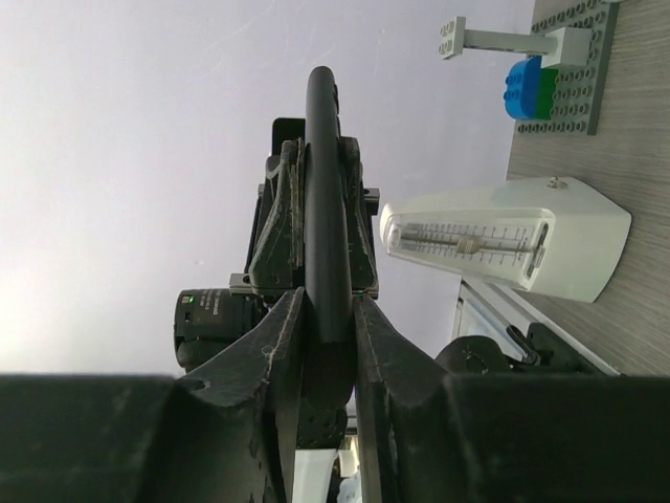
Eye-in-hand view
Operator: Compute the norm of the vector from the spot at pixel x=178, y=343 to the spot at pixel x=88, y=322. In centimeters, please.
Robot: Approximately 45.4 centimeters.
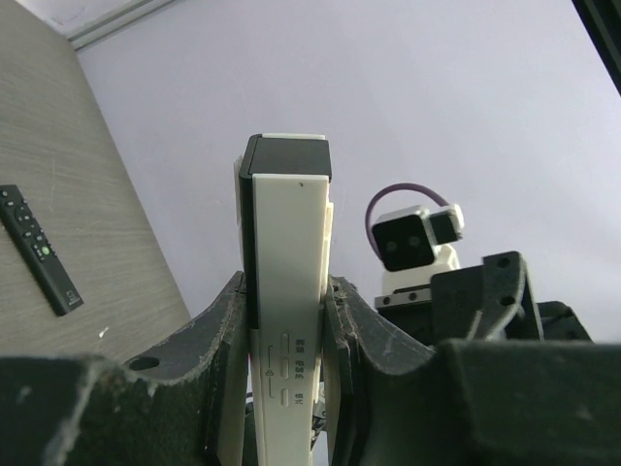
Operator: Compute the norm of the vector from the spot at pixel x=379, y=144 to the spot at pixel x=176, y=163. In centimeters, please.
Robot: Approximately 40.7 centimeters.
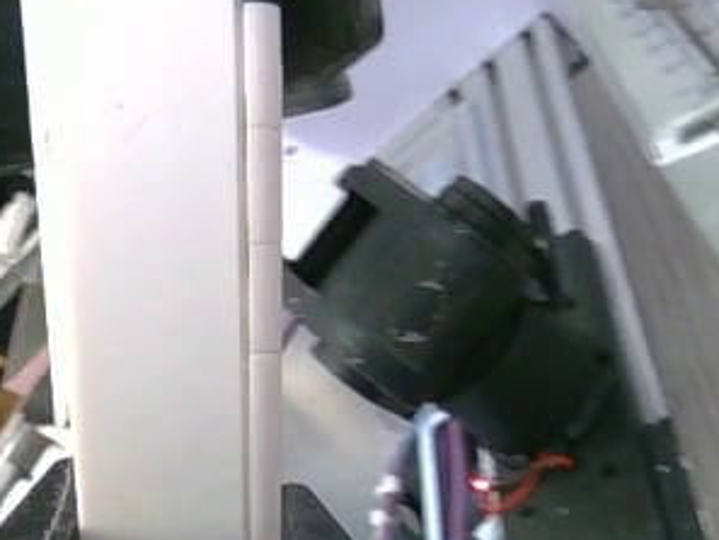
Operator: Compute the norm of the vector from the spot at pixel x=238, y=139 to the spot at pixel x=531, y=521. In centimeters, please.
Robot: Approximately 38.0 centimeters.
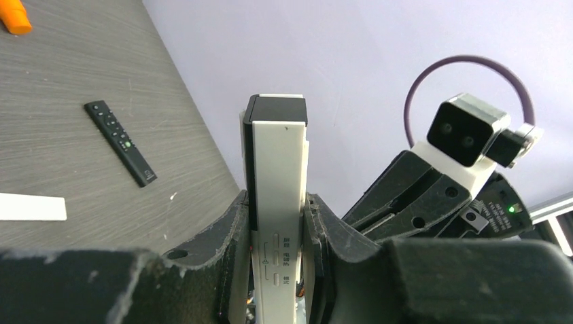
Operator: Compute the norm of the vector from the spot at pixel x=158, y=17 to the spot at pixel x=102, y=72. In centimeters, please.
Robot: Approximately 40.8 centimeters.
